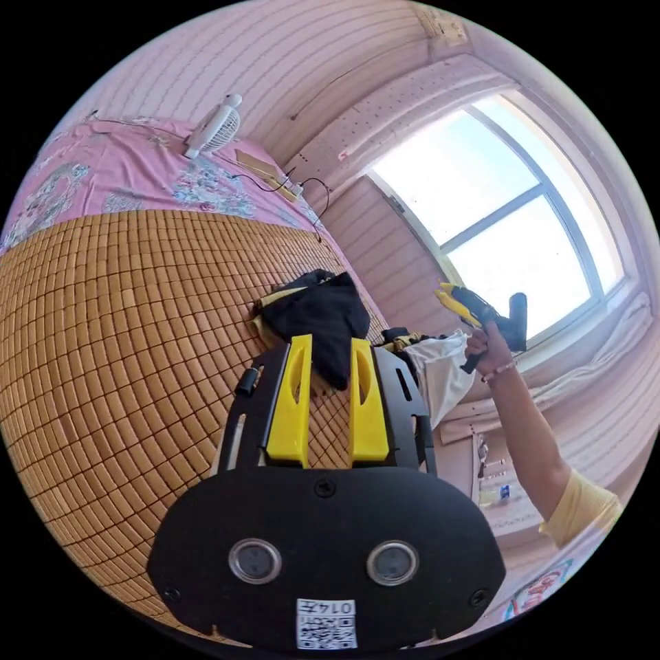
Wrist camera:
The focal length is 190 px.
depth of the spot at <200, 342>
Answer: 0.31 meters
Please give distance of the spot at <200, 342> from the spot at <392, 306>.
Answer: 1.43 meters
Depth to the spot at <185, 300>, please.
Answer: 0.31 meters
How far is the spot at <457, 281> from me, looking through this camera?
Answer: 1.35 meters
The spot at <448, 204> is further than the spot at <476, 474> by how much?
Answer: 0.37 meters
what depth is the spot at <392, 306> at
Answer: 1.51 meters
Guess how far the spot at <478, 403> is from the lens.
Answer: 1.21 meters
